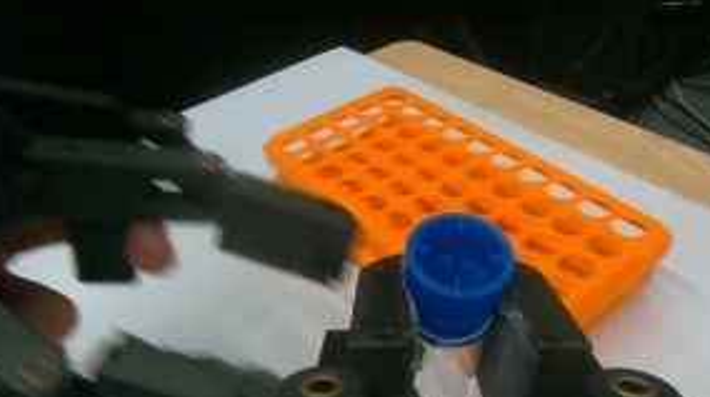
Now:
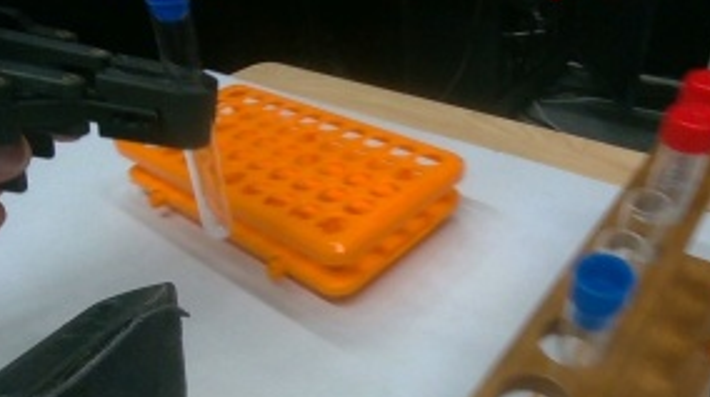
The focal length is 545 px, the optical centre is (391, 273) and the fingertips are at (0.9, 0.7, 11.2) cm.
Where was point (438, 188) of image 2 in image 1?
[642, 269]
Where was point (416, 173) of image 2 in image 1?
[615, 245]
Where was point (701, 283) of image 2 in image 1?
out of view
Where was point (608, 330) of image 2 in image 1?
out of view
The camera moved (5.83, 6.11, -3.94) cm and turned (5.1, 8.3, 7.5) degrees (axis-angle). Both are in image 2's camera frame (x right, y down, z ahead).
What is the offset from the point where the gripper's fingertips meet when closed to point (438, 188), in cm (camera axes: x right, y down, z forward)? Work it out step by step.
Same point in image 1: (642, 269)
Lens distortion: small
Corrected for the turn = (642, 269) rotated by (-5.1, -8.3, -7.5) degrees = (553, 290)
Shift in x = 553 - 438 = 115 px
Pixels from centre = 553 - 391 = 162 px
Depth = (focal length × move right - pixels from centre × move ahead) / shift = (545 × 5.83 - 162 × (-3.94)) / 115 = (3177.35 - (-638.28)) / 115 = 3815.63 / 115 = 33.2 cm
Right of the camera = (x - centre x) × depth / focal length = (438 - 391) × 33.2 / 545 = 2.9 cm
Down from the camera = (y - centre y) × depth / focal length = (188 - 273) × 33.2 / 545 = -5.2 cm
Offset = (right, down, depth) - fingertips = (2.9, -5.2, 33.2) - (0.9, 0.7, 11.2) = (2.0, -5.9, 22.0) cm
Between the fingers? no
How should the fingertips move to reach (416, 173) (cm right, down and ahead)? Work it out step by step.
Same point in image 1: (615, 245)
Lens distortion: small
Corrected for the turn = (615, 245) rotated by (-5.1, -8.3, -7.5) degrees = (525, 271)
Shift in x = 525 - 416 = 109 px
Pixels from centre = 525 - 391 = 134 px
Depth = (focal length × move right - pixels from centre × move ahead) / shift = (545 × 5.83 - 134 × (-3.94)) / 109 = (3177.35 - (-527.96)) / 109 = 3705.31 / 109 = 34.0 cm
Right of the camera = (x - centre x) × depth / focal length = (416 - 391) × 34.0 / 545 = 1.6 cm
Down from the camera = (y - centre y) × depth / focal length = (173 - 273) × 34.0 / 545 = -6.2 cm
Offset = (right, down, depth) - fingertips = (1.6, -6.2, 34.0) - (0.9, 0.7, 11.2) = (0.7, -6.9, 22.8) cm
Between the fingers? no
